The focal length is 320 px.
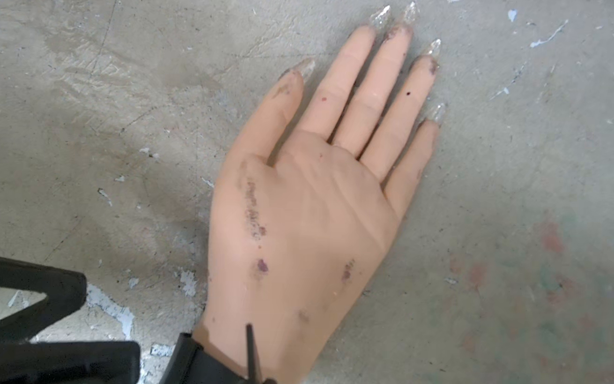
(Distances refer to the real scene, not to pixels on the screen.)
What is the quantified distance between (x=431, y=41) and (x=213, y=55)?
13.3 cm

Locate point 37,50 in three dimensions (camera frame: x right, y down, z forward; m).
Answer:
(-0.161, -0.079, 0.170)

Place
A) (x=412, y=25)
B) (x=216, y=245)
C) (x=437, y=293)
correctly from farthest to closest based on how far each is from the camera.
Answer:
(x=412, y=25) → (x=437, y=293) → (x=216, y=245)

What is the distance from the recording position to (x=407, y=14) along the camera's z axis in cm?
21.8

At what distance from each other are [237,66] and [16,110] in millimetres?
131

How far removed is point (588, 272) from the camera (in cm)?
20.2

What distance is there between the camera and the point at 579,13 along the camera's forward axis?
0.240 metres

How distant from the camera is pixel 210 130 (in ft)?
0.587

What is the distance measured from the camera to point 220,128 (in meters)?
0.180

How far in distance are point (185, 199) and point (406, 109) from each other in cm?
12.7

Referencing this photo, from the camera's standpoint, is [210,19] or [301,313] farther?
[210,19]

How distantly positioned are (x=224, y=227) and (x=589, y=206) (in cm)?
21.1

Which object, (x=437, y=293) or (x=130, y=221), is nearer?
(x=130, y=221)

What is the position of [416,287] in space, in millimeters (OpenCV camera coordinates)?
(58, 49, 182)

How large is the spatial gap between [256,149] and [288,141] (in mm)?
21

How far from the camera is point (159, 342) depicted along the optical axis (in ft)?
0.491

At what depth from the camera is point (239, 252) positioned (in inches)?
4.86

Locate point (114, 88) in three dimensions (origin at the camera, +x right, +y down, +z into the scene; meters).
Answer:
(-0.113, -0.057, 0.173)

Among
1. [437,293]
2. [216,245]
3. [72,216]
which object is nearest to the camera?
[216,245]

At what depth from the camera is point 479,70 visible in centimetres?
21.9

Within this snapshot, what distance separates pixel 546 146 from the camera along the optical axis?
0.215 m

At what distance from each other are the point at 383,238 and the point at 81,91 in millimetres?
184

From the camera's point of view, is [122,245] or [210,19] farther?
[210,19]
